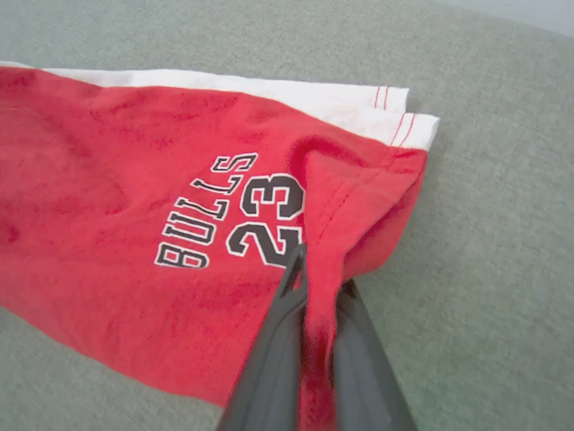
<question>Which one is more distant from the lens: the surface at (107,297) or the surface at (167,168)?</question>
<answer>The surface at (167,168)</answer>
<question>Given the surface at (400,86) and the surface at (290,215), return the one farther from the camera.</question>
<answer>The surface at (400,86)</answer>
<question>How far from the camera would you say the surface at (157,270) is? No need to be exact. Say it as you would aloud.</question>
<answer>Sixteen centimetres</answer>
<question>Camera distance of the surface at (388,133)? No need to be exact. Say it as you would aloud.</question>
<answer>Sixteen centimetres</answer>
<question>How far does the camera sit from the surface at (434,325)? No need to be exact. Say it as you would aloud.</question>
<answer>Thirteen centimetres</answer>
